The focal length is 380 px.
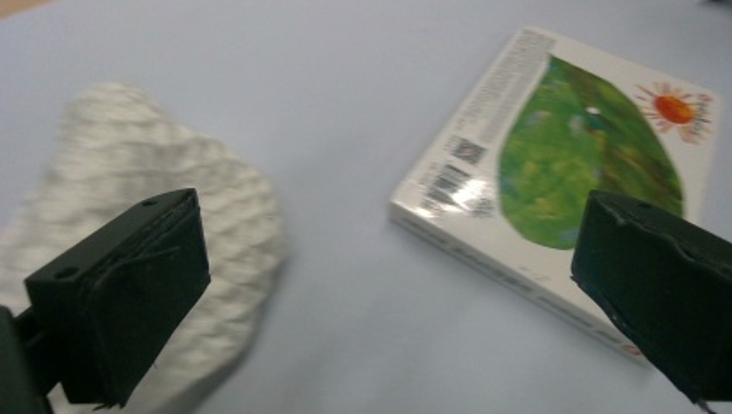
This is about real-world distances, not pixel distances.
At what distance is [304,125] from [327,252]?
0.083 m

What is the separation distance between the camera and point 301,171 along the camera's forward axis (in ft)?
0.672

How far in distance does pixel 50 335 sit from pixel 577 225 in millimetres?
188

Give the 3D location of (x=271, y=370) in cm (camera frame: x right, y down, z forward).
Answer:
(-3.9, 6.8, 15.5)

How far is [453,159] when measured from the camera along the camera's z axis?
19.2 centimetres

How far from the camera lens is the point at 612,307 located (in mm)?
80

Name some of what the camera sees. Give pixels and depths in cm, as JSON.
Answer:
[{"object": "book", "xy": [565, 176], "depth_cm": 18.9}]

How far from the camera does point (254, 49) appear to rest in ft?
0.837

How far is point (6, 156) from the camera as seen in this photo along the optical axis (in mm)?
207

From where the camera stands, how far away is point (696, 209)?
185 mm

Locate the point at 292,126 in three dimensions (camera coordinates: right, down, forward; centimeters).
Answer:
(-4.3, -4.7, 22.1)

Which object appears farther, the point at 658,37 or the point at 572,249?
the point at 658,37

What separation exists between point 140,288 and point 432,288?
0.427 ft

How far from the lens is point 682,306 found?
6.6 cm

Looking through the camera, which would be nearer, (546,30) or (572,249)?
(572,249)

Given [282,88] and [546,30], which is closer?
[282,88]

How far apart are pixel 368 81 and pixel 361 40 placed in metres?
0.042

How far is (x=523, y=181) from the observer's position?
7.32 inches
